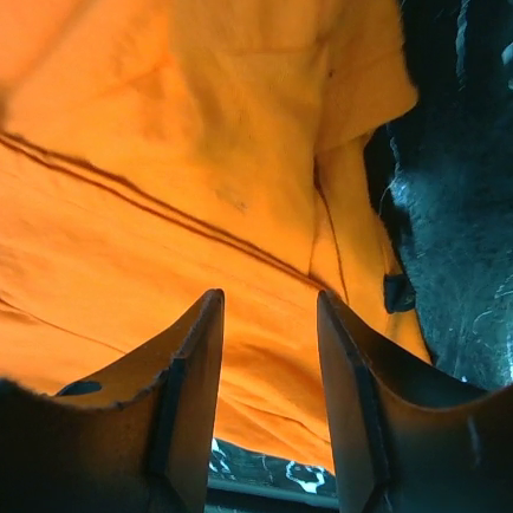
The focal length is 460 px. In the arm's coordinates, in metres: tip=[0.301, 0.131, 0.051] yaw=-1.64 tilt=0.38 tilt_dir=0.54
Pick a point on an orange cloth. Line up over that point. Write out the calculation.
Orange cloth: at (147, 144)
Going straight down, the gripper lands at: (286, 250)
Error right in the picture ≈ -0.047 m
Error up in the picture ≈ 0.040 m
Picture right, in the arm's axes = (cos(yaw), sin(yaw)) = (cos(-1.64), sin(-1.64)) = (-0.069, -0.998)
Picture up, in the arm's axes = (-sin(yaw), cos(yaw)) = (0.998, -0.069)
Move = error right × picture right + error up × picture up = -0.047 × (-0.069, -0.998) + 0.040 × (0.998, -0.069) = (0.043, 0.044) m
New position = tip + move = (0.301, 0.131) + (0.043, 0.044) = (0.344, 0.175) m
Length of the move = √(0.043² + 0.044²) = 0.062 m
Already lined up (within 0.02 m)? 0.062 ≥ 0.02, so no
